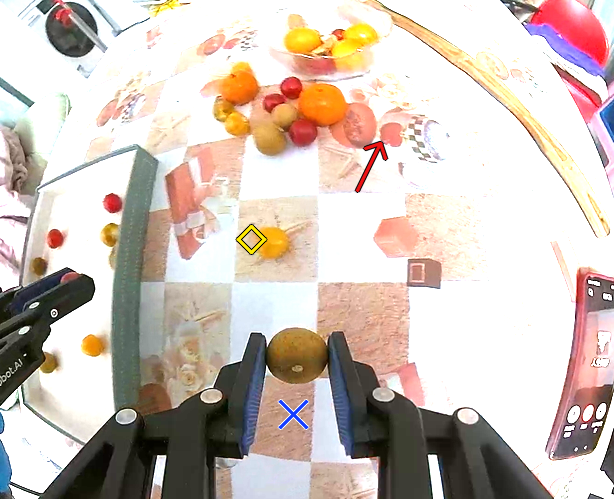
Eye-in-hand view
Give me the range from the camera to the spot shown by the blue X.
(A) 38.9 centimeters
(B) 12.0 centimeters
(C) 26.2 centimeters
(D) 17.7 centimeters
(D) 17.7 centimeters
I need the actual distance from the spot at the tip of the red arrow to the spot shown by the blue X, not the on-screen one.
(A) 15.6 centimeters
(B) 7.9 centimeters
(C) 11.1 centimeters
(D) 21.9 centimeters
(D) 21.9 centimeters
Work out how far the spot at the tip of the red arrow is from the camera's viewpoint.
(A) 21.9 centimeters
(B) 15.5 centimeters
(A) 21.9 centimeters
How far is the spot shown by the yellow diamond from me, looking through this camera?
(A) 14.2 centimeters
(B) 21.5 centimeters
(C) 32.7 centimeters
(B) 21.5 centimeters
